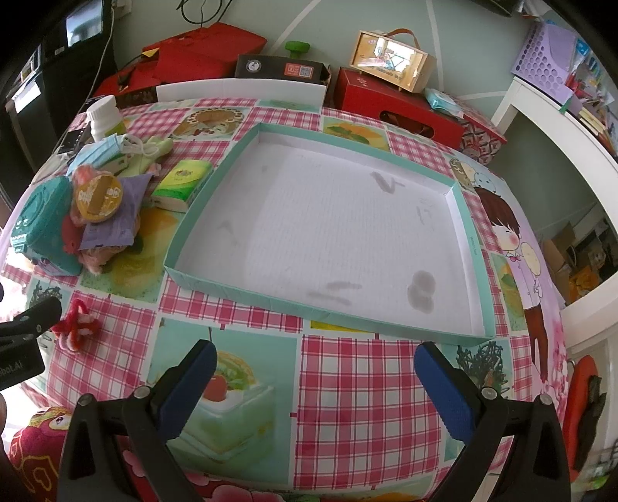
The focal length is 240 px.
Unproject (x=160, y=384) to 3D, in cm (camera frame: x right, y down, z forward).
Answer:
(-5.5, 4.0, 6.5)

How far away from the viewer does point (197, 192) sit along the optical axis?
213 millimetres

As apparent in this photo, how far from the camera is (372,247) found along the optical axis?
227 millimetres

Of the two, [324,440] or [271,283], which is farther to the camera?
[271,283]

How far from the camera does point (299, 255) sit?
0.683 ft

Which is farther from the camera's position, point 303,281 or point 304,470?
point 303,281

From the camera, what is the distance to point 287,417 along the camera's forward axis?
0.469 feet

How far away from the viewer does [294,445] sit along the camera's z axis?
0.436 ft

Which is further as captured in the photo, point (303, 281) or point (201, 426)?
point (303, 281)

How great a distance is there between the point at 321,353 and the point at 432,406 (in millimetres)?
110

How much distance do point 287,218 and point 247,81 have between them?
0.389 metres

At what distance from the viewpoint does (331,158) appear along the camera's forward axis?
29.0 cm

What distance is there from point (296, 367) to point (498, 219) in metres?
0.396

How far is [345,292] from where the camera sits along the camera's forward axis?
0.198m

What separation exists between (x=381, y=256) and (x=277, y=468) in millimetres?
203

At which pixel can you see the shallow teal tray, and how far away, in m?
(240, 295), 0.162 m

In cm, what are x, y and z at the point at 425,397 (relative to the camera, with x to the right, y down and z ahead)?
(9.5, 10.6, 16.4)

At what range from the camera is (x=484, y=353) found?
192mm
